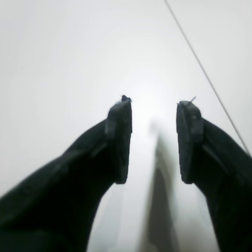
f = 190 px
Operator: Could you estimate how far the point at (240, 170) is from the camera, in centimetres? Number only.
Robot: 5.6
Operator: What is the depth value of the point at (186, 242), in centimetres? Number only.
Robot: 14.0
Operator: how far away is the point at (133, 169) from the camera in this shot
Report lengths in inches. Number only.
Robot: 6.4
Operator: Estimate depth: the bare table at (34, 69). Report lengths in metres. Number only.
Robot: 0.215
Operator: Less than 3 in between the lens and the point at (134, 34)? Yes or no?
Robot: No.
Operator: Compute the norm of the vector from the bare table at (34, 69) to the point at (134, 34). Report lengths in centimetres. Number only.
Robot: 11.0
